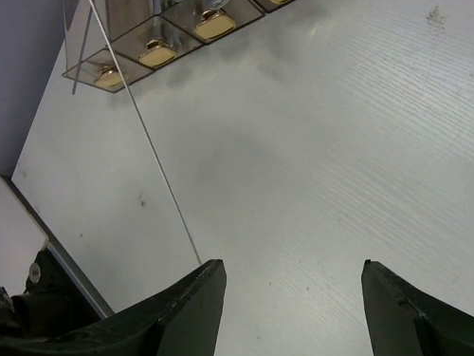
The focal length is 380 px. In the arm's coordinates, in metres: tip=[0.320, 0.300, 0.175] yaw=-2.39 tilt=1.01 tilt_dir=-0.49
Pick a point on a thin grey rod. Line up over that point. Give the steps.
Thin grey rod: pixel (79, 65)
Spot straight below the gripper: (393, 255)
Error right in the picture ≈ -0.322 m
Error up in the picture ≈ 0.208 m
Picture right, in the arm's axes = (cos(yaw), sin(yaw)) = (cos(-2.39), sin(-2.39)) = (-0.731, -0.683)
Picture up, in the arm's axes = (-sin(yaw), cos(yaw)) = (0.683, -0.731)
Move = error right · picture right + error up · picture up = -0.322 · (-0.731, -0.683) + 0.208 · (0.683, -0.731) = (0.377, 0.068) m
New position = tip + move = (0.320, 0.300) + (0.377, 0.068) = (0.697, 0.368) m
Length of the move = √(0.377² + 0.068²) = 0.383 m
Already lined up (within 0.02 m)? 0.383 ≥ 0.02, so no
